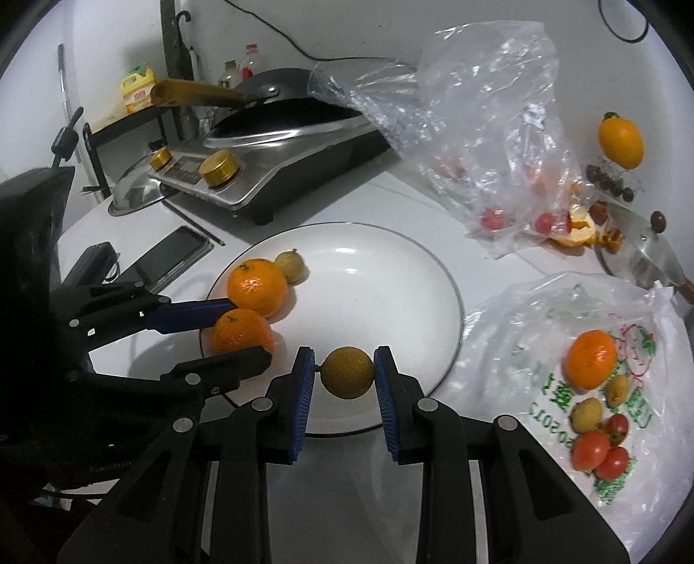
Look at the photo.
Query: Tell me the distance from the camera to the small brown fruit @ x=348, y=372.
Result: 110 mm
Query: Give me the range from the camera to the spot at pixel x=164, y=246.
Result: 265 mm
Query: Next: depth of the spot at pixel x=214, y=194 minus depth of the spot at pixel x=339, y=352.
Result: 113 mm
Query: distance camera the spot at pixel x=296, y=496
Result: 111 mm
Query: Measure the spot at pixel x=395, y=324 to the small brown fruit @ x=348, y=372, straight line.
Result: 83 mm
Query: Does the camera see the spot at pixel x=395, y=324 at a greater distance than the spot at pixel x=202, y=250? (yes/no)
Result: no
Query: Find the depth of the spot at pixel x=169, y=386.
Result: 88 mm
